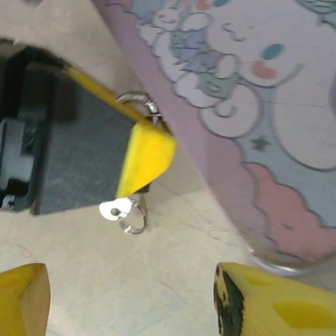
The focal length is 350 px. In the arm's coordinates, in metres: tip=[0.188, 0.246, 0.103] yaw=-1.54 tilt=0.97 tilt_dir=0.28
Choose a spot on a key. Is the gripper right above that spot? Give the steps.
Key: pixel (113, 210)
Going straight down, the gripper lands at: (195, 300)
Gap right in the image: about -0.040 m
Gap up in the image: about 0.048 m
Image right, in the arm's axes = (cos(yaw), sin(yaw)) = (cos(-1.54), sin(-1.54)) = (0.031, -1.000)
Image up, in the arm's axes = (-sin(yaw), cos(yaw)) = (1.000, 0.031)
Move = gap right * image right + gap up * image up = -0.040 * (0.031, -1.000) + 0.048 * (1.000, 0.031) = (0.047, 0.041) m
New position = tip + move = (0.188, 0.246) + (0.047, 0.041) = (0.235, 0.287) m
Distance to move = sqrt(0.047^2 + 0.041^2) = 0.062 m
Lined up (within 0.02 m)? 0.062 >= 0.02, so no
